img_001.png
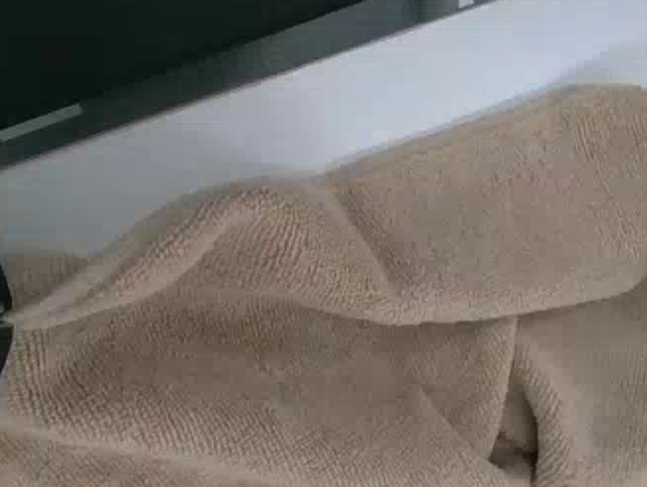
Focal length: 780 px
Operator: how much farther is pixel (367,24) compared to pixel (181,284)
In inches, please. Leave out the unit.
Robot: 38.2
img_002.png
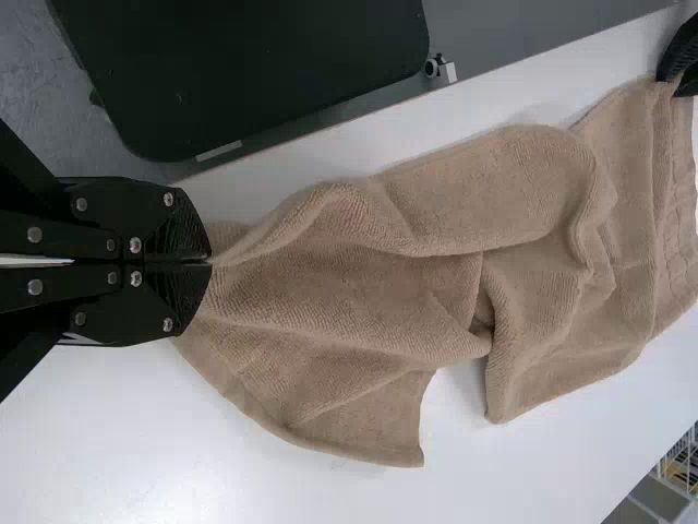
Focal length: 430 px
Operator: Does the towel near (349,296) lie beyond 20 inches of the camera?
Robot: No
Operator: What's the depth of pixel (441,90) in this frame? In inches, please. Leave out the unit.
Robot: 12.3
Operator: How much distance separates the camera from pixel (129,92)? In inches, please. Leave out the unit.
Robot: 24.3
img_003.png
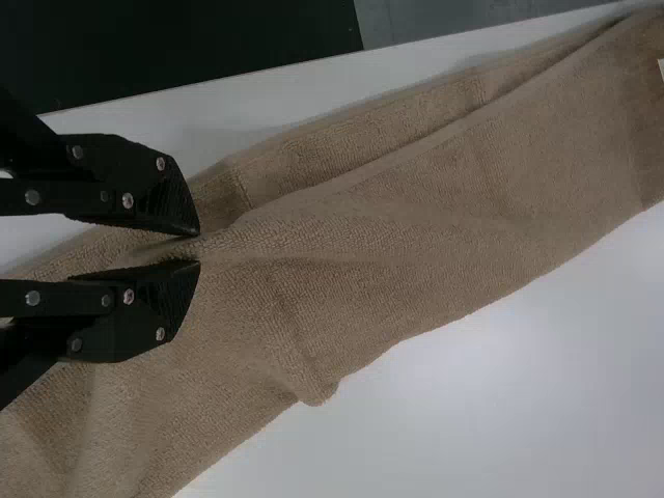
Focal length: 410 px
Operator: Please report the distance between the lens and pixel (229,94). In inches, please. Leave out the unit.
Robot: 9.2
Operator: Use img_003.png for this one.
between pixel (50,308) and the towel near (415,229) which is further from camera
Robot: towel near (415,229)
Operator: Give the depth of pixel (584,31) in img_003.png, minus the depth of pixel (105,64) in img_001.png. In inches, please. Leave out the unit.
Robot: -15.8
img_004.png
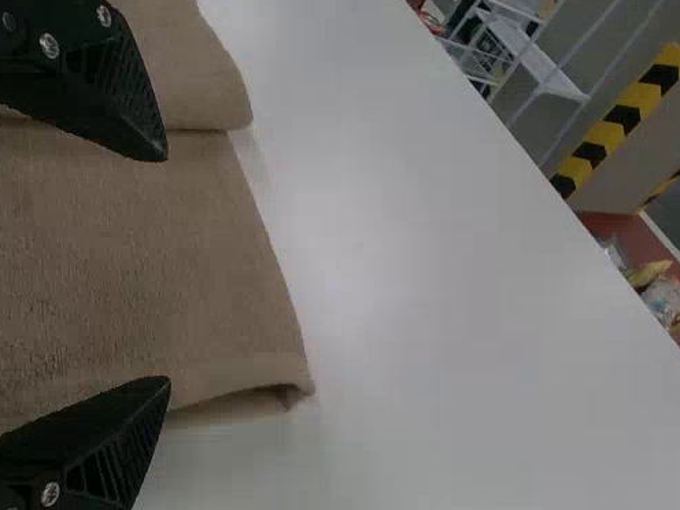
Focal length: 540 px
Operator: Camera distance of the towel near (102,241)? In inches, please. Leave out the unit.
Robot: 10.4
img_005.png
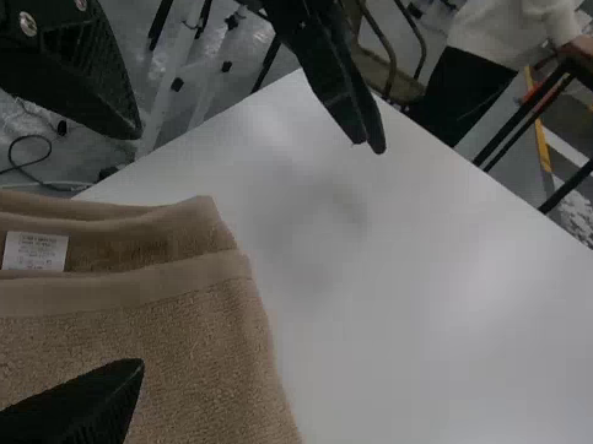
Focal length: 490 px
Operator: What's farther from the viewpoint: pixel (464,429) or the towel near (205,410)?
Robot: pixel (464,429)
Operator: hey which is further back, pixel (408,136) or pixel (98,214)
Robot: pixel (408,136)
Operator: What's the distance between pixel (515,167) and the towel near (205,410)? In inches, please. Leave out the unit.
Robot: 156.3
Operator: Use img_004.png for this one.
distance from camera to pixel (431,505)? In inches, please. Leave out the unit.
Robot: 10.1
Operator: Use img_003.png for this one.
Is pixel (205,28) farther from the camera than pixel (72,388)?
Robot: Yes
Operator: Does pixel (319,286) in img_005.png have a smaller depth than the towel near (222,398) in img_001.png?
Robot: No
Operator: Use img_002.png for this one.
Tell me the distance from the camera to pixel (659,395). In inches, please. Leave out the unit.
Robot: 23.0
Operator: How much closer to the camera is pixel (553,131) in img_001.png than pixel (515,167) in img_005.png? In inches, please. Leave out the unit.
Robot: 134.2
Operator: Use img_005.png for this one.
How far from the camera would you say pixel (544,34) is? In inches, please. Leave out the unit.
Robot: 64.9
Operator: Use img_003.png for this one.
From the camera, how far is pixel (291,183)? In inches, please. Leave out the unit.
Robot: 10.1
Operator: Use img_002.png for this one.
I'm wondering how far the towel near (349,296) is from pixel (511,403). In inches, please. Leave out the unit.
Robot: 8.6
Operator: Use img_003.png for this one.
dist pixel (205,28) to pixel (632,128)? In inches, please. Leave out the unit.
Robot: 23.5
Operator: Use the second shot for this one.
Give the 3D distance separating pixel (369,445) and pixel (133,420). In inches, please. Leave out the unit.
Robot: 6.5
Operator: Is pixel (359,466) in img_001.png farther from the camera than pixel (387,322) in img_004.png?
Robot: No
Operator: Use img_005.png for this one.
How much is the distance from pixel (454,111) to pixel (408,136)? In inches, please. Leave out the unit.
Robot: 55.1
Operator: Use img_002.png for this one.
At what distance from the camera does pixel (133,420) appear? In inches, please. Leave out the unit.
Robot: 9.8
